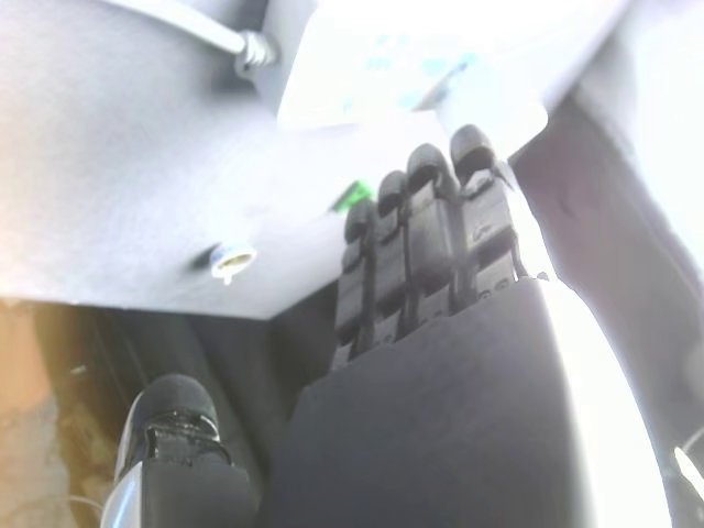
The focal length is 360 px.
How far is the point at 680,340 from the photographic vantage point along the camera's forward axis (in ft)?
1.95

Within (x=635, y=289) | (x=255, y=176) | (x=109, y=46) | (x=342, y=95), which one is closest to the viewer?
(x=109, y=46)

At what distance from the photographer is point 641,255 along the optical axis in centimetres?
63.8

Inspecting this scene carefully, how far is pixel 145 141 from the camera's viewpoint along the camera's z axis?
7.40 inches

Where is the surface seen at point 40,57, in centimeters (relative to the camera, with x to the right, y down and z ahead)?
(-12.2, -8.1, 12.7)

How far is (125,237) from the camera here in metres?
0.25

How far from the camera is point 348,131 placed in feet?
0.96

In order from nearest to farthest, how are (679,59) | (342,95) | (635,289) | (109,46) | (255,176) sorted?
(109,46)
(342,95)
(255,176)
(679,59)
(635,289)

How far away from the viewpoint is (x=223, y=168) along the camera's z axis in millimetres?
245

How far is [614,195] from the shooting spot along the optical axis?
2.124ft

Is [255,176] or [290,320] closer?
[255,176]

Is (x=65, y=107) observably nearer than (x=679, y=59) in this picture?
Yes

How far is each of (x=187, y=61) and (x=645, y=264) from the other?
736 mm

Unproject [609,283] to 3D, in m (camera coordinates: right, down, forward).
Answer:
(0.429, 0.004, 0.665)

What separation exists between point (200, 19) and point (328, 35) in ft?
0.16

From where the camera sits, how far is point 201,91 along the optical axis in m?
0.18

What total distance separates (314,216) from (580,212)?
539 mm

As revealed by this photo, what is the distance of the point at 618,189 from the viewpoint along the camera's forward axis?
640 mm

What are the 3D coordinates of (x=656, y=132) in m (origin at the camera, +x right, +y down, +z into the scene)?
(0.402, -0.214, 0.513)

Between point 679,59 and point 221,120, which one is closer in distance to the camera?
point 221,120

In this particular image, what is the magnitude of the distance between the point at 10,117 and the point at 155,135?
6.0 cm

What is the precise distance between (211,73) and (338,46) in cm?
6.5

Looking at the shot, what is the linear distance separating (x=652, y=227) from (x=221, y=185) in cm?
69.8
